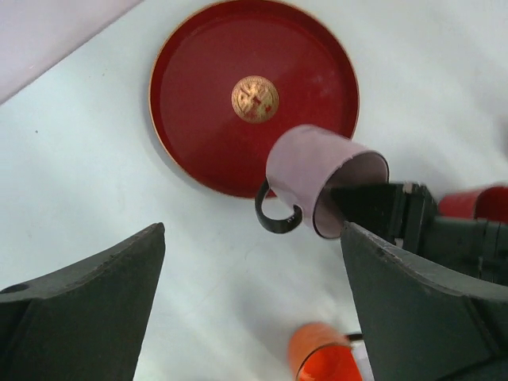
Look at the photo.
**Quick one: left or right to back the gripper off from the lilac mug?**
Left

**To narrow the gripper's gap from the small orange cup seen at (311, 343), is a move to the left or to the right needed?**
Right

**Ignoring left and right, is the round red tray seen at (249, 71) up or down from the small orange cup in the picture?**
Up

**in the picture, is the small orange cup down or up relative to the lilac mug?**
Down

